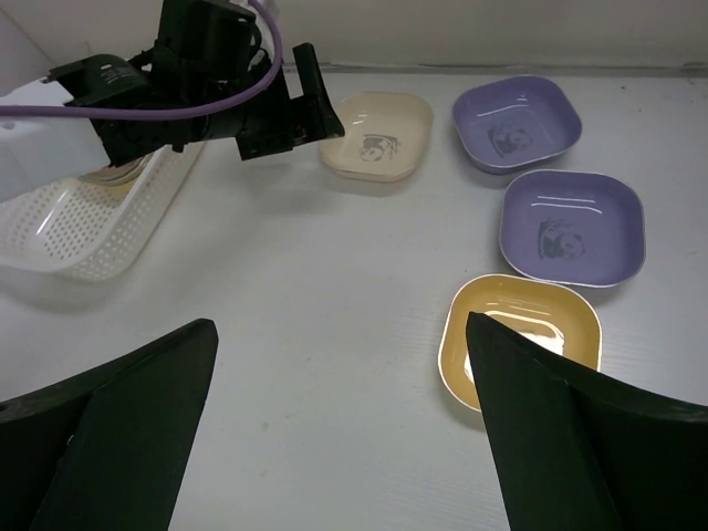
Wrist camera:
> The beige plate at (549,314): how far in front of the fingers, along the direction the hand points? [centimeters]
16.9cm
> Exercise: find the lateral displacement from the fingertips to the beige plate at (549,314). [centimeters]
right: 20.4cm
